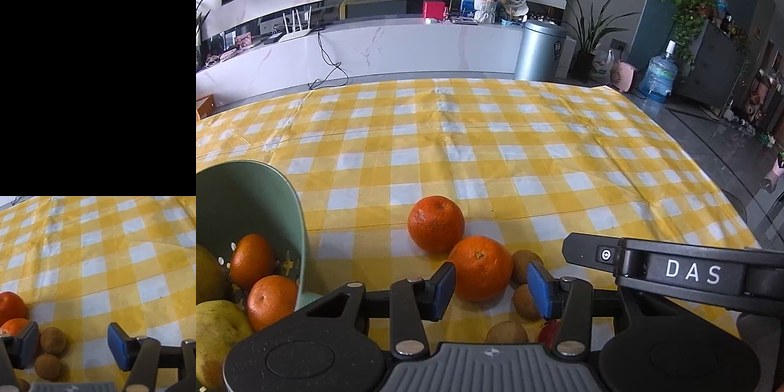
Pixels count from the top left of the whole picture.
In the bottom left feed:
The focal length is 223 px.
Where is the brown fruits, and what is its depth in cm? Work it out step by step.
Position in the image: (53, 339)
Edges: (49, 354), (56, 327)
Size in the image = sqrt((56 - 49)^2 + (354 - 327)^2) = 28 px
Physical size ≈ 2.7 cm
Distance from the camera = focal length * physical size / size in the image = 223 * 2.7 / 28 = 21.5 cm
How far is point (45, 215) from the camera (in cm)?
41.0
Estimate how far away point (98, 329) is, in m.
0.212
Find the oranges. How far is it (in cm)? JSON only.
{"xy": [6, 307], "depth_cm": 23.8}
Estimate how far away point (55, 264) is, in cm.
30.4
